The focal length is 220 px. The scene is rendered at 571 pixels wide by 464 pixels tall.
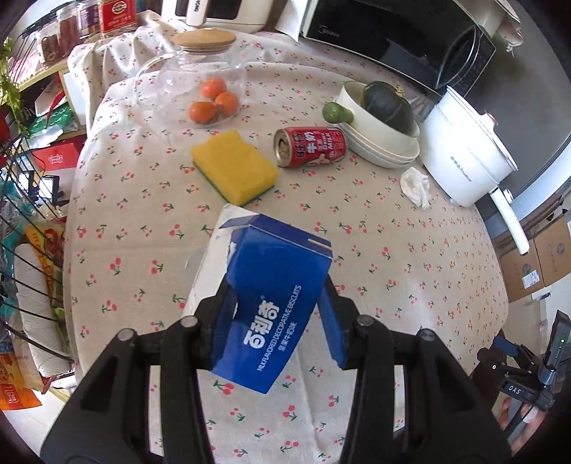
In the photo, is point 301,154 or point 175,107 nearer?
point 301,154

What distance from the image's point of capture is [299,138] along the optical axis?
0.238 m

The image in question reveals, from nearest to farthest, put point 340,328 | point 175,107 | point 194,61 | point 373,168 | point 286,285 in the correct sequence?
1. point 340,328
2. point 286,285
3. point 194,61
4. point 175,107
5. point 373,168

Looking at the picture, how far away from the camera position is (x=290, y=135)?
237mm

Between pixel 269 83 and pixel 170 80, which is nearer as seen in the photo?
pixel 170 80

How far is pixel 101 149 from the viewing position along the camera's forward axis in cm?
21.9

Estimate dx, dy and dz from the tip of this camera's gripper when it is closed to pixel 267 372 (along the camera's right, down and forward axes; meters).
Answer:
(-0.004, 0.042, -0.034)

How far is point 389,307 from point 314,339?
10.2cm

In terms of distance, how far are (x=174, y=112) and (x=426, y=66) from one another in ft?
1.672

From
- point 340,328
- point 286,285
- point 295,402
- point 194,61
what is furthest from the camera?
point 194,61

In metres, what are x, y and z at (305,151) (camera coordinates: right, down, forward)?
(0.035, -0.085, 0.245)

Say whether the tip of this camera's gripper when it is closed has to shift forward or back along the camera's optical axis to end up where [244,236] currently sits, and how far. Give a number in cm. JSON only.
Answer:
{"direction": "back", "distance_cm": 2.9}

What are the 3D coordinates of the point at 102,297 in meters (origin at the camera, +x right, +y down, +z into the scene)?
(-0.164, 0.069, 0.151)

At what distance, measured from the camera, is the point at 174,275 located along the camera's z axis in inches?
7.20

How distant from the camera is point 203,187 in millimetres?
232

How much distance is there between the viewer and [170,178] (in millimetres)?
227

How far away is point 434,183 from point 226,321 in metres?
0.457

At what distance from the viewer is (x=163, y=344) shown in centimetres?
6.0

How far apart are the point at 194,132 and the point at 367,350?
0.998ft

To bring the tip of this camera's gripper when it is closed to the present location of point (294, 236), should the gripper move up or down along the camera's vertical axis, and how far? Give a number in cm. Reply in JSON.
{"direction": "up", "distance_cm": 2.9}

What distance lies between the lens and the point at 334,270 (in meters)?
0.224

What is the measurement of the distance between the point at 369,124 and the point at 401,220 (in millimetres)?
143

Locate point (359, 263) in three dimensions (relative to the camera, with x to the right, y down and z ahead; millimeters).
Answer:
(96, 44, 235)

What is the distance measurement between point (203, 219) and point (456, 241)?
0.411 meters

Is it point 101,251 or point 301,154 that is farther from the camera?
point 301,154

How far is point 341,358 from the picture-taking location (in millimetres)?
65

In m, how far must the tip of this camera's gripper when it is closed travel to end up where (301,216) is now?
0.126
